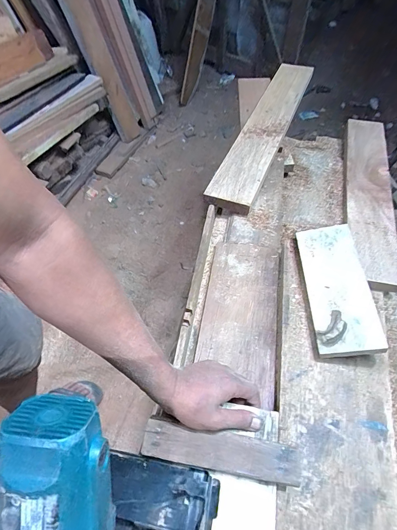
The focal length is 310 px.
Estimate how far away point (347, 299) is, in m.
0.596
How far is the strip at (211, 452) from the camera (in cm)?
38.8
